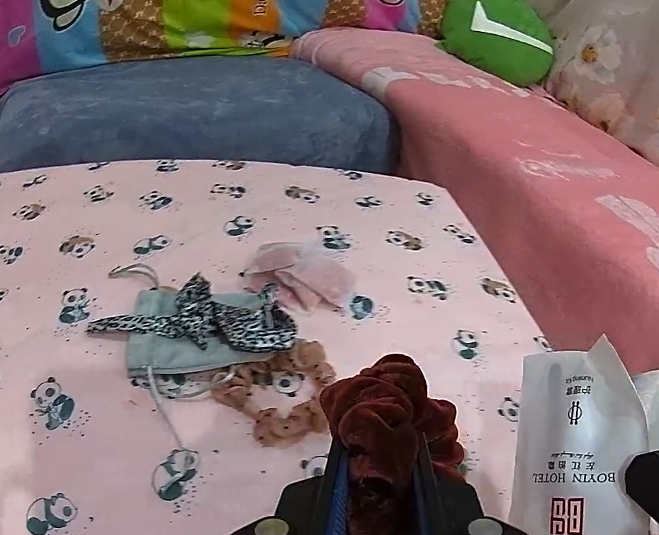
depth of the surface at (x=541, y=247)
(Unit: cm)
53.4 centimeters
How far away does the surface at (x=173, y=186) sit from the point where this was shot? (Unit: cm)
42.5 centimeters
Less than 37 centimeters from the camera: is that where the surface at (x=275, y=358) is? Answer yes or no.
Yes
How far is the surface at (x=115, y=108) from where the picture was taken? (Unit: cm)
58.4 centimeters
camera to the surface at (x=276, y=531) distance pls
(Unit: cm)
7.3 centimeters
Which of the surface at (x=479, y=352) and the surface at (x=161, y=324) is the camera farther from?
The surface at (x=479, y=352)
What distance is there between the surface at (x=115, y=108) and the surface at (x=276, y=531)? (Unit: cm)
67.5 centimeters
